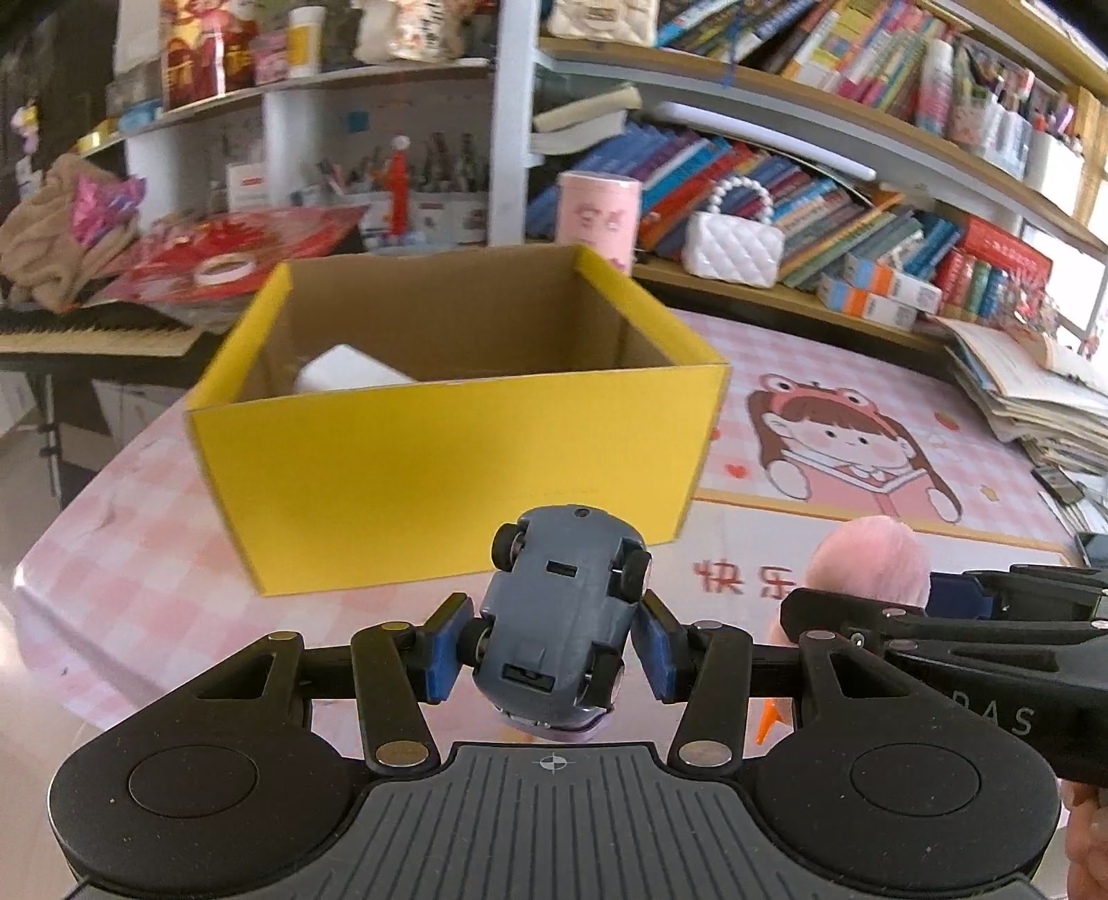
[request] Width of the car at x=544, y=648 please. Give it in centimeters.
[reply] 3.8
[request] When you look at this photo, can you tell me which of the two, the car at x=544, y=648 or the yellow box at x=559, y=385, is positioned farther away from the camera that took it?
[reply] yellow box
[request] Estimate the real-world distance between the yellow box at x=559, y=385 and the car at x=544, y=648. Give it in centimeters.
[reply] 11.5
